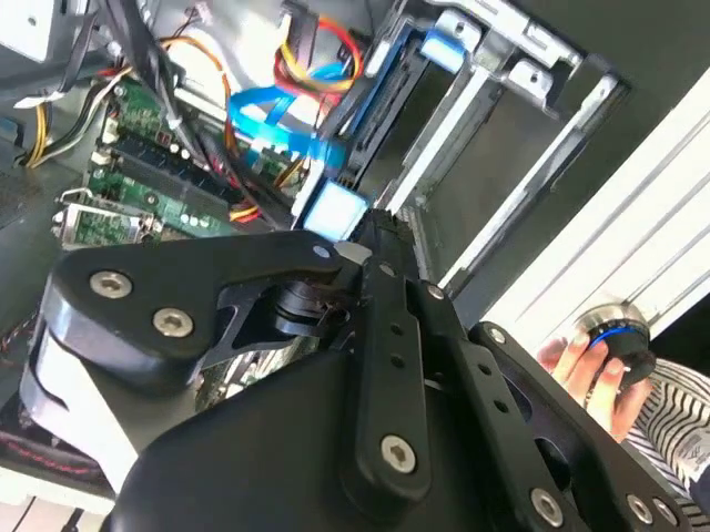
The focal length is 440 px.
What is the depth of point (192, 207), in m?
0.357
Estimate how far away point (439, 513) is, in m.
0.065
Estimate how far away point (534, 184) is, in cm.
18.5
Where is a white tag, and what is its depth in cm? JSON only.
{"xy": [693, 449], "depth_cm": 61.1}
